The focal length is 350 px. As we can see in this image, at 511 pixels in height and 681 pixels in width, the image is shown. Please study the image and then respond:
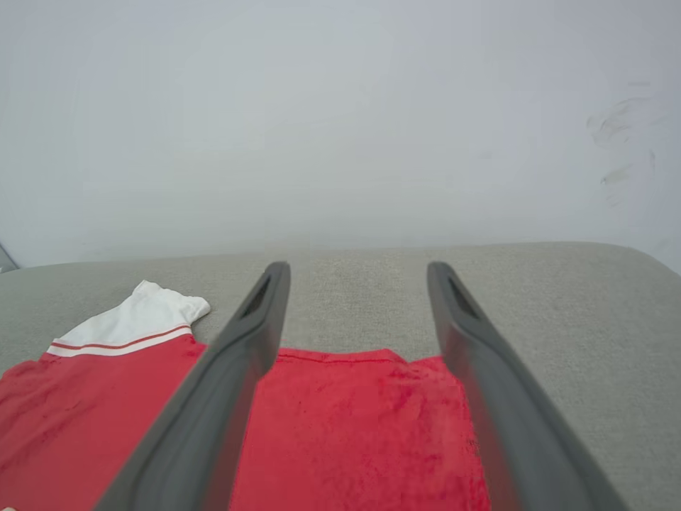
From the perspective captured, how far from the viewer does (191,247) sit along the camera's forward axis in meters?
0.791

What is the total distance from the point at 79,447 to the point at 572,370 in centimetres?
41.4

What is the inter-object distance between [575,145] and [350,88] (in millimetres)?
380

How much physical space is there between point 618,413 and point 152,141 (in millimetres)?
784

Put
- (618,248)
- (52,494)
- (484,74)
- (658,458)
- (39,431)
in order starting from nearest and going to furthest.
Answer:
(658,458) → (52,494) → (39,431) → (618,248) → (484,74)

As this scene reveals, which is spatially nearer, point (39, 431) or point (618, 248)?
point (39, 431)

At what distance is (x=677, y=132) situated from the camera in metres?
0.506

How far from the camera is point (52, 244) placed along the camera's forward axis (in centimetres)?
87.4

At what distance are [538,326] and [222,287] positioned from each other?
37.1 centimetres

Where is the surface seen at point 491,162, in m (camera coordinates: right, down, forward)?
(0.258, -0.160, 0.583)

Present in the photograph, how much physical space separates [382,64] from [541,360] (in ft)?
1.540

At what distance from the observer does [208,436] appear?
0.062m

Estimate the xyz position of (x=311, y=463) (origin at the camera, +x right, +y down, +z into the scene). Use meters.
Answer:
(-0.021, 0.149, 0.248)

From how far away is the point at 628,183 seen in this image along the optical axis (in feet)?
1.841

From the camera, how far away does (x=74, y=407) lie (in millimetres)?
318

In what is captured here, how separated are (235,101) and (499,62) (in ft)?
1.415

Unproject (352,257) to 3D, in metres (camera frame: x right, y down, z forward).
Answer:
(0.017, 0.002, 0.496)

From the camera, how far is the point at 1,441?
0.980 ft

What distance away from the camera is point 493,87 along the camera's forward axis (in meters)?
0.523

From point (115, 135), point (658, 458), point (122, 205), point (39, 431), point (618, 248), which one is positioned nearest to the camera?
point (658, 458)

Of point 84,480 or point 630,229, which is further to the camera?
point 630,229

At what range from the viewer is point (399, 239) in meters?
0.692

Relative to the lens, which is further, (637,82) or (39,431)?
(637,82)
